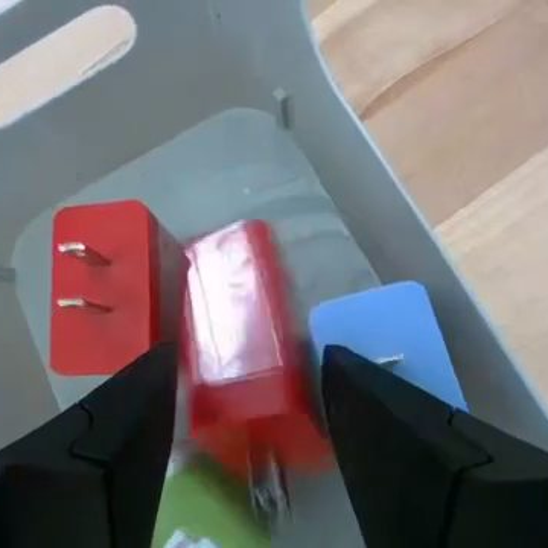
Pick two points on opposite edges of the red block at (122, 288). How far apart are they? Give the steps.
Actual size ~ 3.4 cm
Endpoints: (52, 288), (180, 288)
Size in the image = 180 - 52 = 128 px
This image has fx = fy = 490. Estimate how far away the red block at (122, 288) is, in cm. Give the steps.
Depth = focal length * actual size / size in the image = 490 * 3.4 / 128 = 13.0 cm
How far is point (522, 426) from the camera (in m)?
0.112
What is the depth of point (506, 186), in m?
0.167
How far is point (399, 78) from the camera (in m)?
0.182
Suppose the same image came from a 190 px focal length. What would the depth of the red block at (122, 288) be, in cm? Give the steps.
Depth = focal length * actual size / size in the image = 190 * 3.4 / 128 = 5.0 cm
